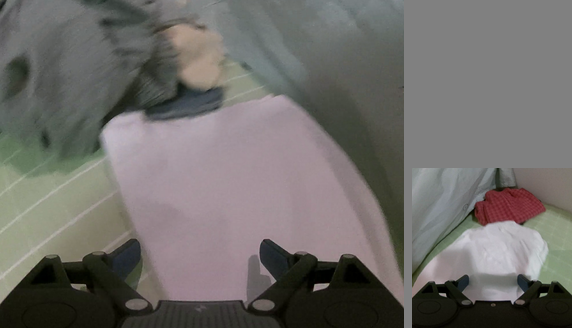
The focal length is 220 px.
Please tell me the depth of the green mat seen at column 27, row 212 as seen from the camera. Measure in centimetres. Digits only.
15.6
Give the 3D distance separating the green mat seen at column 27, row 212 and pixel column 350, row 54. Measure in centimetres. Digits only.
39.5
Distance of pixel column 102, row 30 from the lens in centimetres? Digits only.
17.2
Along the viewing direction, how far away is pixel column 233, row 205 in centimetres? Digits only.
23.1
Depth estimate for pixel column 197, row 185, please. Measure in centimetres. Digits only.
23.2
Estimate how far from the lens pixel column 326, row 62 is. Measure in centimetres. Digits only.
22.1
